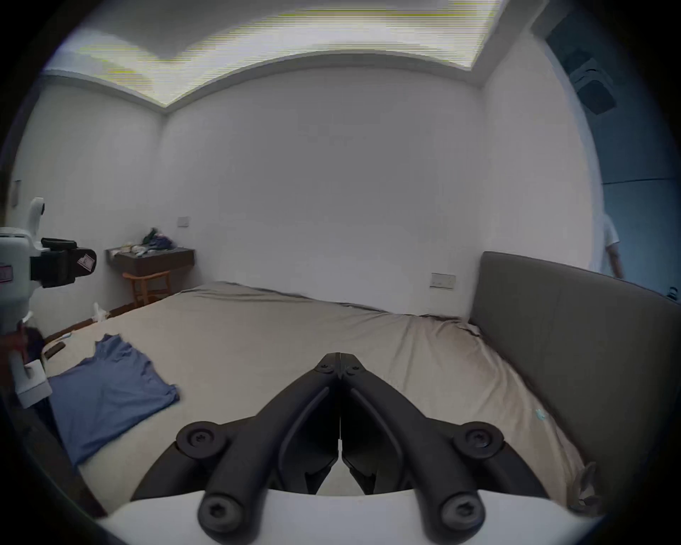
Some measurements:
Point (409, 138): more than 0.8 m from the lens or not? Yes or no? yes
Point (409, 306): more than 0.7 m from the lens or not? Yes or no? yes
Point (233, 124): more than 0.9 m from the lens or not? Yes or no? yes
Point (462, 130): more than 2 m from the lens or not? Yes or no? no
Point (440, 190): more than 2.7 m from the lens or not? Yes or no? no
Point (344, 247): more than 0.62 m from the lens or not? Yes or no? yes
